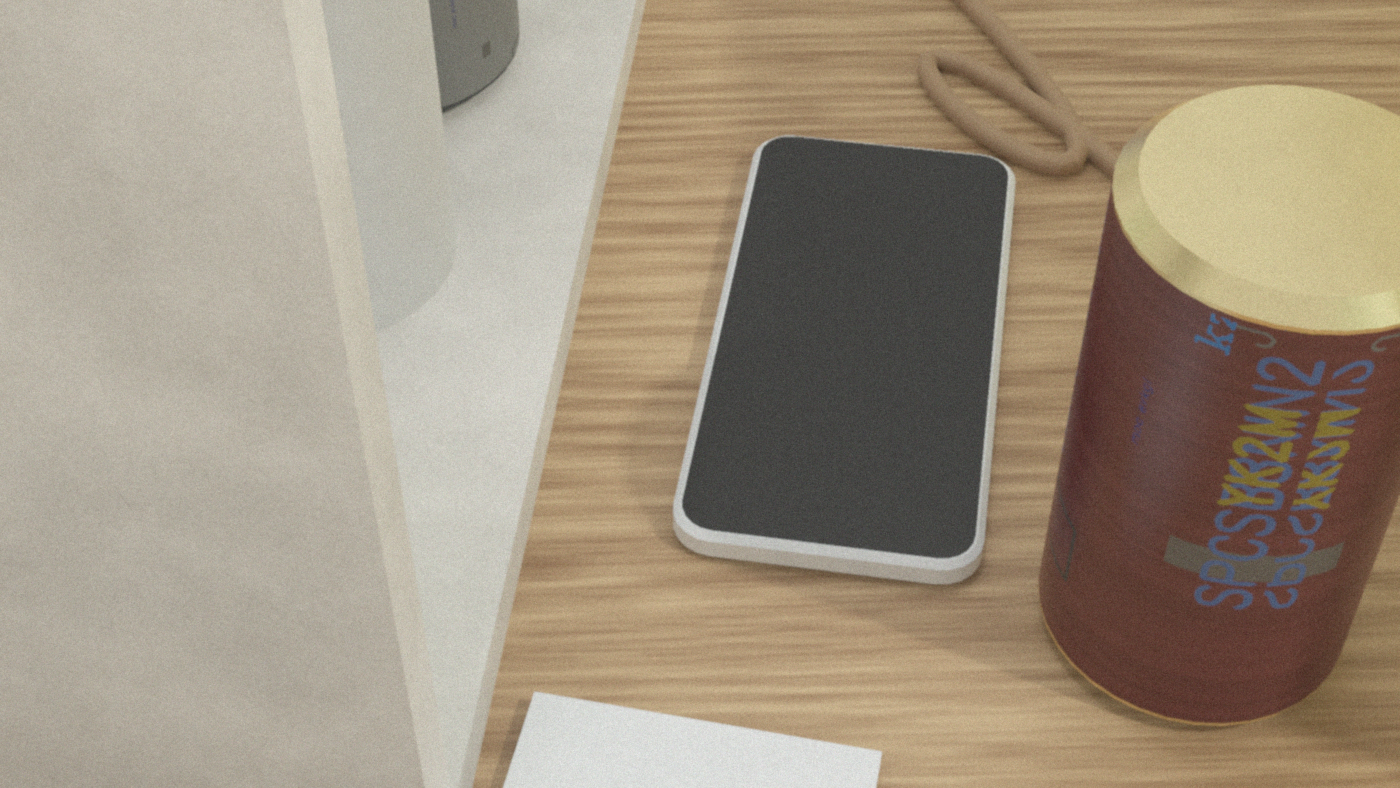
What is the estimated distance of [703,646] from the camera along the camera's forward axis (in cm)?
43.9

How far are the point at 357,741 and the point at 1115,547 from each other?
0.495 feet

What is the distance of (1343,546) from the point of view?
1.256ft

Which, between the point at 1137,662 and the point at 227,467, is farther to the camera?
the point at 1137,662

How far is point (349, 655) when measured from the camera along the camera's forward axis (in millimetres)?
336

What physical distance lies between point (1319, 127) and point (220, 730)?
226 mm

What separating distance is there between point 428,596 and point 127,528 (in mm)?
119

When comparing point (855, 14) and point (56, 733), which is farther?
point (855, 14)

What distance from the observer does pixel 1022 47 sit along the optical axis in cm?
58.0

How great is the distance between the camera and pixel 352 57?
1.419 ft

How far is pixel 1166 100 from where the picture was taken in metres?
0.572

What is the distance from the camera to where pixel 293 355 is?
0.286 m

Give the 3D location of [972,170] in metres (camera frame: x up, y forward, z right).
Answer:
(0.060, 0.538, 0.073)

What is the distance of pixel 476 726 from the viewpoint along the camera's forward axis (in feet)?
1.356

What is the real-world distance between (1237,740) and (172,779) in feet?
0.705

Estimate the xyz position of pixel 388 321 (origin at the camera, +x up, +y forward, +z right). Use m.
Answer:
(0.018, 0.488, -0.075)

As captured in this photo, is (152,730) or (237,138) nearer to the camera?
(237,138)
